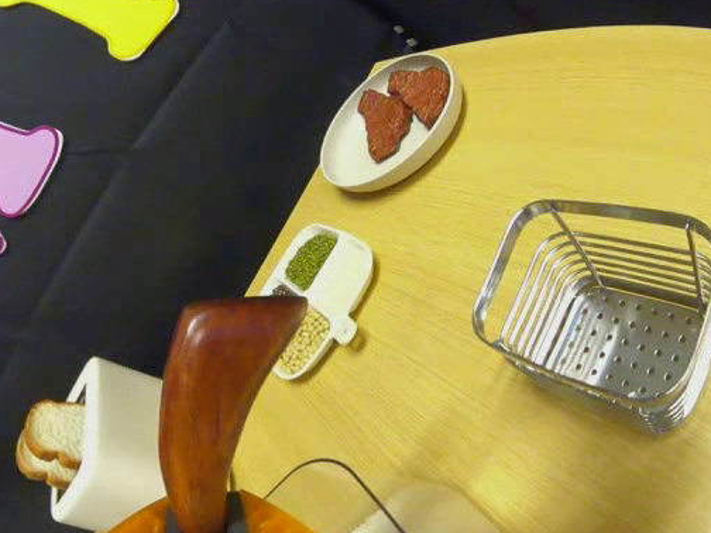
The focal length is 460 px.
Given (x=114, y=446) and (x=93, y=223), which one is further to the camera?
(x=93, y=223)

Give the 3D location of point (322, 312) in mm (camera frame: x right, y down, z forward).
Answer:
(-32, 51, 441)

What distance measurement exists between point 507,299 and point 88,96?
0.605m

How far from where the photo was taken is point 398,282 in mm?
400

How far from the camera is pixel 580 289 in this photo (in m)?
0.265

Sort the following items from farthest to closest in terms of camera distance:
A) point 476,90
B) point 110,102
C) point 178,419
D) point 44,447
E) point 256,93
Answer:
point 256,93, point 110,102, point 476,90, point 44,447, point 178,419

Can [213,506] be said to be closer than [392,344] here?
Yes

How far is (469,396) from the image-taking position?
0.955 ft

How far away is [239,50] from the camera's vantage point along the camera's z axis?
64.0 centimetres

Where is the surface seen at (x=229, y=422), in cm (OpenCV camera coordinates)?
(-2.7, 4.0, 9.4)

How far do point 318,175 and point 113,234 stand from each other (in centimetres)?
30.5

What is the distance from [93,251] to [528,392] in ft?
1.892

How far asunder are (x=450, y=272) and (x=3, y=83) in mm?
640

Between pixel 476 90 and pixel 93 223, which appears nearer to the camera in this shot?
pixel 476 90

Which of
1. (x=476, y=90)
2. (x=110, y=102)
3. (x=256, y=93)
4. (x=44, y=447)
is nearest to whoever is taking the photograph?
(x=44, y=447)

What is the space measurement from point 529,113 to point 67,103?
586 millimetres

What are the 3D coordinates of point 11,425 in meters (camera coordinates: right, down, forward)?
(-0.515, 0.285, 0.506)

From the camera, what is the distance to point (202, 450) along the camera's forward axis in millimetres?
92

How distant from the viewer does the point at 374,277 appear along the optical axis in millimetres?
426

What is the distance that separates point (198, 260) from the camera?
2.126 ft

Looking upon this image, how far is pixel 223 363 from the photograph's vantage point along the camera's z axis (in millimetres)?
89

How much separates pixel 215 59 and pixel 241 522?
0.708 m

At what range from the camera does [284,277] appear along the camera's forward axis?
19.97 inches
